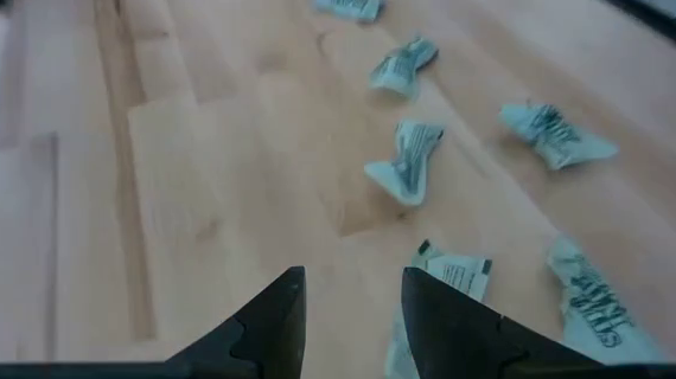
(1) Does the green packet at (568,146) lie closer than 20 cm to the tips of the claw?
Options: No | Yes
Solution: Yes
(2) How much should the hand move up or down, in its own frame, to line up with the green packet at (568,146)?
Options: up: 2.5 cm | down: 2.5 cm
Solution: up: 2.5 cm
